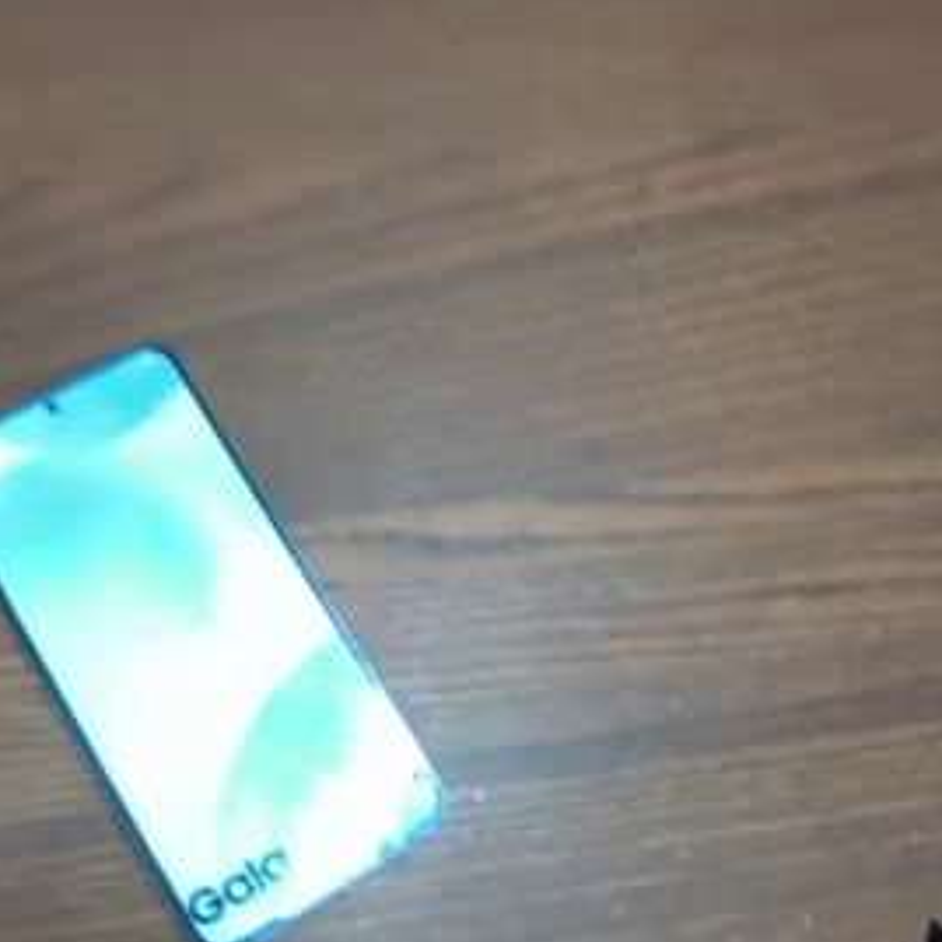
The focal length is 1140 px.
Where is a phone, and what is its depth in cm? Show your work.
Position in the image: (183, 646)
Opposite edges: (50, 390), (336, 896)
Size in pixels = √((336 - 50)² + (896 - 390)²) = 581 px
True size ≈ 15.9 cm
Depth = focal length · true size / size in pixels = 1140 · 15.9 / 581 = 31.2 cm
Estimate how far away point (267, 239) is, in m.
0.350
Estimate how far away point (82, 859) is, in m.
0.296
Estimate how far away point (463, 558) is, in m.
0.331
